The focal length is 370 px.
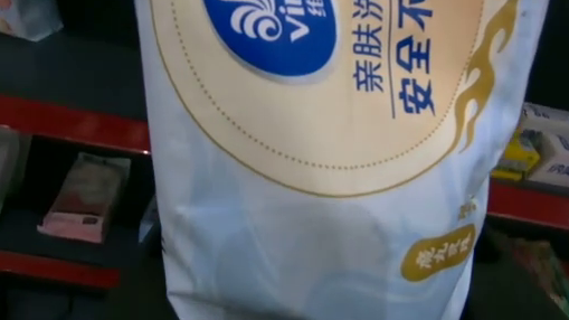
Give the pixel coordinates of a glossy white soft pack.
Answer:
[337,152]

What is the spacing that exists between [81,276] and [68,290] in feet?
1.368

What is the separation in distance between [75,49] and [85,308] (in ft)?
2.753

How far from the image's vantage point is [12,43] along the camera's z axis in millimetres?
464

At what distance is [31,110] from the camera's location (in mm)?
399

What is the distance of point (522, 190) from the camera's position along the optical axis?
1.431 feet

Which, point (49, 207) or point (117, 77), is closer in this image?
point (117, 77)

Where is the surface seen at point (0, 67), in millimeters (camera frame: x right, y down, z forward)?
(-335, -109, 426)

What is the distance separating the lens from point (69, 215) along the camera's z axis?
0.726 metres

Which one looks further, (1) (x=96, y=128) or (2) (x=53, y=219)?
(2) (x=53, y=219)

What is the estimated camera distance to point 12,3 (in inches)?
17.16

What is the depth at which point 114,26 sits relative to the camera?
51.9 cm

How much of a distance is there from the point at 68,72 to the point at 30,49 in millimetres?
69

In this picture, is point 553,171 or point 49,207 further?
point 49,207

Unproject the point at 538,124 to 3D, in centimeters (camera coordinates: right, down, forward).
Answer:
(31.9, -4.4, 46.4)

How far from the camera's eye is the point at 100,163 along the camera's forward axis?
812 mm

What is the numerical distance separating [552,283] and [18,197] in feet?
3.861

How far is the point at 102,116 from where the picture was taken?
1.318 ft
